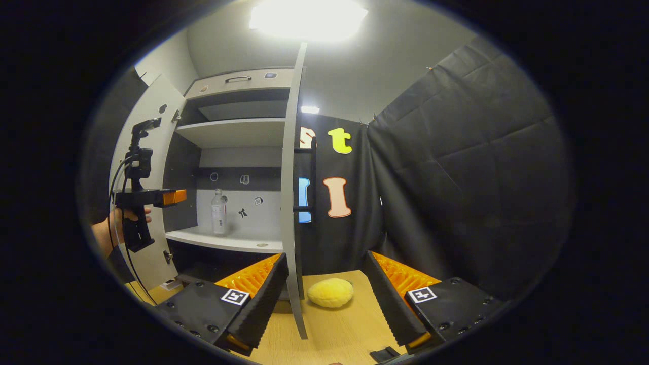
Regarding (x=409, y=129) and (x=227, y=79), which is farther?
(x=409, y=129)

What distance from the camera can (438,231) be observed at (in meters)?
0.636

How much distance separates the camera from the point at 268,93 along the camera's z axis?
1.693 feet

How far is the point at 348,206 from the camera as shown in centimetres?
106.5

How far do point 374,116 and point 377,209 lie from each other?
3.036 ft

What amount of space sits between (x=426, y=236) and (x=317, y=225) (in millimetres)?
651

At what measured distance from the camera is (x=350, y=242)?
1011 mm

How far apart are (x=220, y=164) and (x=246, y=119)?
34.1 cm

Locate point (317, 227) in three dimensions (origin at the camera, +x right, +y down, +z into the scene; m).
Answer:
(-0.044, 0.294, 0.975)

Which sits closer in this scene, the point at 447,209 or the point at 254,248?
the point at 254,248

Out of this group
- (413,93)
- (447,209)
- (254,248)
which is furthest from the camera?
(413,93)

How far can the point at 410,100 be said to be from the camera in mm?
780

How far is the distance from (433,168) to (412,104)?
18.90 inches

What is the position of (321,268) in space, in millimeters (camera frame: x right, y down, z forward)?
(-19, 610, 928)

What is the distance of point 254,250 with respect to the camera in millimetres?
418

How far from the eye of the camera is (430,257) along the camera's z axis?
64.7cm

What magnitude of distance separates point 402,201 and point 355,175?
1.300 feet

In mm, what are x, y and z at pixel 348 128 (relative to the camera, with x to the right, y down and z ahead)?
(199, -539, 1263)

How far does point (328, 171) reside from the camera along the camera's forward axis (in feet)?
3.560

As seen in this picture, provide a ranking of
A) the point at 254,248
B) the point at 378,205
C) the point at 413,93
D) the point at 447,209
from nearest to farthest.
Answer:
1. the point at 254,248
2. the point at 447,209
3. the point at 413,93
4. the point at 378,205

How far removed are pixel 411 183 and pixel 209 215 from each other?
1099mm

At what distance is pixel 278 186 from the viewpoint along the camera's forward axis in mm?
731
